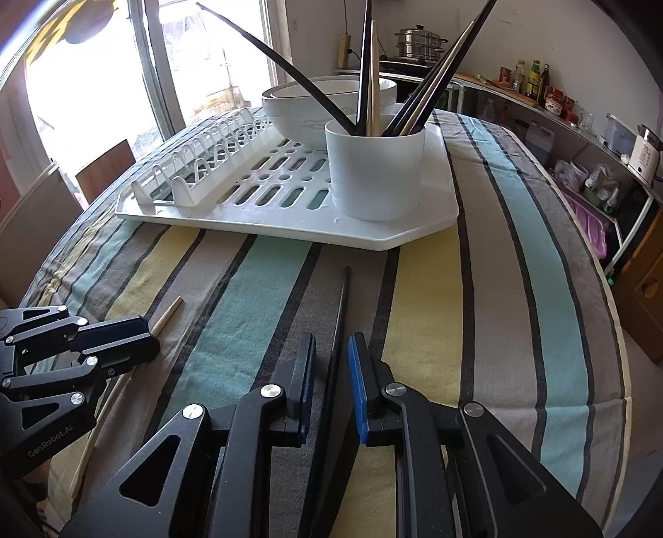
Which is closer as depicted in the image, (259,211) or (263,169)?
(259,211)

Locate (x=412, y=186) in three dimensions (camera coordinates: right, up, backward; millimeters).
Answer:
(55, 60, -155)

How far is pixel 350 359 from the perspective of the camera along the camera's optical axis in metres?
0.108

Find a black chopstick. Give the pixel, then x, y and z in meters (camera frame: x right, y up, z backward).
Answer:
(340, 323), at (0.006, -0.025, -0.137)

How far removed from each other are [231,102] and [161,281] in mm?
3033

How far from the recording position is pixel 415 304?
5.59 inches

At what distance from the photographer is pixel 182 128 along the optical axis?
898 millimetres

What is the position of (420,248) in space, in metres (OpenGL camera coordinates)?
(0.063, 0.020, -0.169)

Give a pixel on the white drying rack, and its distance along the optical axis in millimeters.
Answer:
[414, 236], 153 millimeters

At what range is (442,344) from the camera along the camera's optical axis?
0.125 meters

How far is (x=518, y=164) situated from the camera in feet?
0.838

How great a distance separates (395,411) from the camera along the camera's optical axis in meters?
0.072

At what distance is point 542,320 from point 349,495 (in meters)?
0.155

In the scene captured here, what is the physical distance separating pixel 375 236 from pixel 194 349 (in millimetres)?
130

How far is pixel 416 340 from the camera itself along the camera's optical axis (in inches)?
5.04

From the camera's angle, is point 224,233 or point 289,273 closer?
point 289,273

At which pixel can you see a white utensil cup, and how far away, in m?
(375, 170), 0.142 m

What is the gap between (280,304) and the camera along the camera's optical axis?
0.148 metres

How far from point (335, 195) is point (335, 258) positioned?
49 mm

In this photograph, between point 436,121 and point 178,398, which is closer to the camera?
point 178,398
